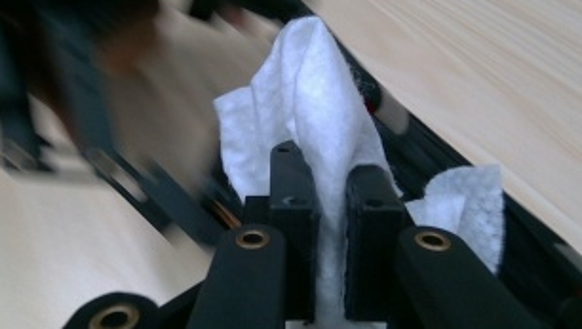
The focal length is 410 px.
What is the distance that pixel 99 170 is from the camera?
11.7cm

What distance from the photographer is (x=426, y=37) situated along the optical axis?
226mm

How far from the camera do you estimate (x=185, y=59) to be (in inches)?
8.96

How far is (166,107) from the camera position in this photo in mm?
208

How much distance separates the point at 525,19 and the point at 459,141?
0.326ft

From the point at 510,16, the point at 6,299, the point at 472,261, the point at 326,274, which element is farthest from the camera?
the point at 510,16

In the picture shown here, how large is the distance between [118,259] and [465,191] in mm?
131

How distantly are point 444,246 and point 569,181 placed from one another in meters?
0.137

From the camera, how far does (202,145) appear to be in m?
0.193

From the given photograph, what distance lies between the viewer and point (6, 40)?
0.110 meters

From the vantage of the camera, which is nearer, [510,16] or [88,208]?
[88,208]

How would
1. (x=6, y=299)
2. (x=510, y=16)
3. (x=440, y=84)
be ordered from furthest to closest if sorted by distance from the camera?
(x=510, y=16) → (x=440, y=84) → (x=6, y=299)

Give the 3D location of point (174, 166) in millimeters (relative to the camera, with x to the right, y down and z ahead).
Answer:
(-53, 1, 187)

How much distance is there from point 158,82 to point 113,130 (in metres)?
0.108

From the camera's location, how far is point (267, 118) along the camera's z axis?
0.304 ft

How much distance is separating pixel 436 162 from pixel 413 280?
0.048 meters

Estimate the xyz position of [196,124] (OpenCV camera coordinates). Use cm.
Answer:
(-4.6, -2.0, 20.1)

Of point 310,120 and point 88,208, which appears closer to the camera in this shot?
point 310,120

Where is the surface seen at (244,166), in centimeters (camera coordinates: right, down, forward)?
(-1.1, 0.0, 9.3)

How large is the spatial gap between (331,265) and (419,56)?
165 millimetres

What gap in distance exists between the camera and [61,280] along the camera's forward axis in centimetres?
15.9

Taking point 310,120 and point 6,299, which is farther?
point 6,299

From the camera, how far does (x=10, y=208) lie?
0.179m
